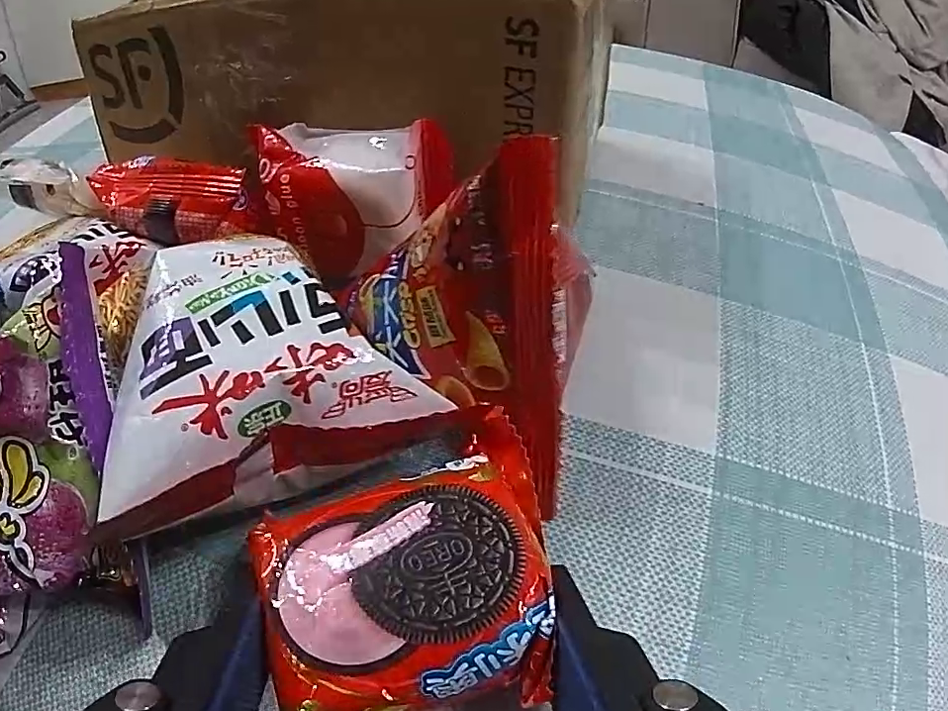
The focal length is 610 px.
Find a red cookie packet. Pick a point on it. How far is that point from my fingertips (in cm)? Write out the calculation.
Where the fingertips would meet: pixel (403, 595), depth: about 12.9 cm
Red cookie packet: pixel (405, 597), depth: about 10.6 cm
Ahead = object depth - fingertip depth = 10.6 - 12.9 = -2.3 cm
Right of the fingertips: about 0.0 cm
Down from the fingertips: about -0.6 cm
Straight-line distance = sqrt(ahead^2 + right^2 + down^2) = sqrt((-2.3)^2 + 0.0^2 + (-0.6)^2) = 2.4 cm
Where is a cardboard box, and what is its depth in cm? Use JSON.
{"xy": [487, 39], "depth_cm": 14.8}
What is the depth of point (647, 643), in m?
0.134
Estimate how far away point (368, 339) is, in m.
0.168
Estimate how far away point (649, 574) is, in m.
0.145
